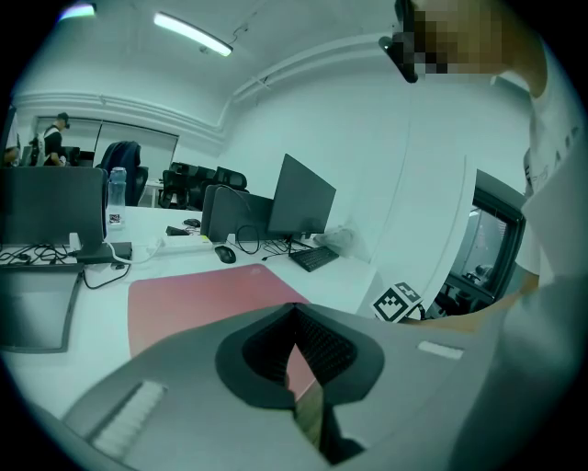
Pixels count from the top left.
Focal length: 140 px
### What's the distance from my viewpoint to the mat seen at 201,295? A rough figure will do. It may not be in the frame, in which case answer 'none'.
292 mm

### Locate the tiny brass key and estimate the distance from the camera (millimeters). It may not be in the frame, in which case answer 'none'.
none

